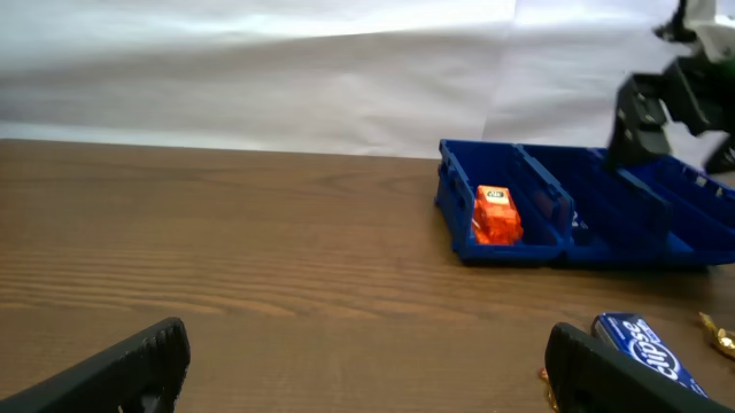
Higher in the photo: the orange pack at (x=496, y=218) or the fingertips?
the orange pack at (x=496, y=218)

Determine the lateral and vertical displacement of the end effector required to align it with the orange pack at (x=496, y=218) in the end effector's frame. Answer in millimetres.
127 mm to the right; 113 mm down

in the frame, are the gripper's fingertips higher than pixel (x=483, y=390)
yes

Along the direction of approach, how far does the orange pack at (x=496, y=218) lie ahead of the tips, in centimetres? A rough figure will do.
approx. 29 cm

